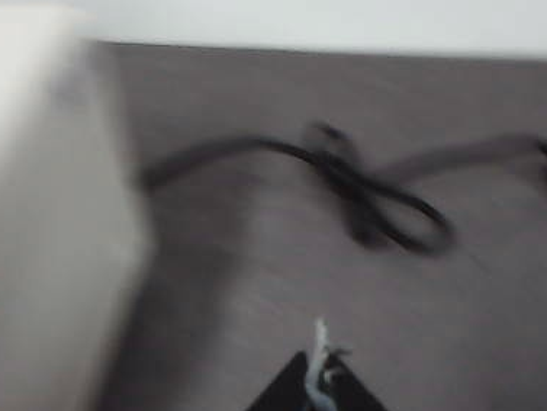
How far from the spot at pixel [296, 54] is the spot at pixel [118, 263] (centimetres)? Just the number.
34.7
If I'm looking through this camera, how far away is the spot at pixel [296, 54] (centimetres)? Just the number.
65.5
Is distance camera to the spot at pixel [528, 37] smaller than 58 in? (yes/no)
yes
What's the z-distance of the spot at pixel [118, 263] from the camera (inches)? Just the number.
15.0
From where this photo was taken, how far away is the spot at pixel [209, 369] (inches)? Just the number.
15.9
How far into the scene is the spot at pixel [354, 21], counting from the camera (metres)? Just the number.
0.639
